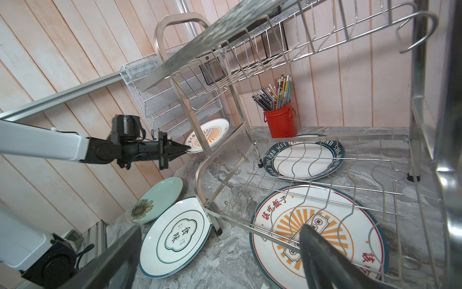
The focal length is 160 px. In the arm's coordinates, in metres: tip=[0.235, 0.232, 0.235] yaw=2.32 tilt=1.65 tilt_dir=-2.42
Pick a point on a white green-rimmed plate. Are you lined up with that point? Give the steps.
White green-rimmed plate: pixel (278, 261)
Spot straight below the gripper: below the image
Error right in the image ~ 0.017 m
Error up in the image ~ 0.110 m
Image right, in the arm's axes = (cos(yaw), sin(yaw)) = (cos(2.32), sin(2.32)) = (-0.681, 0.732)
Image up, in the arm's axes = (-sin(yaw), cos(yaw)) = (-0.732, -0.681)
Move = error right * image right + error up * image up = 0.017 * (-0.681, 0.732) + 0.110 * (-0.732, -0.681) = (-0.092, -0.062) m
Goal = tip + move = (0.235, 0.232) + (-0.092, -0.062) = (0.143, 0.170) m
Length of the move = sqrt((-0.092)**2 + (-0.062)**2) = 0.111 m
Lined up (within 0.02 m)? 0.111 >= 0.02, so no
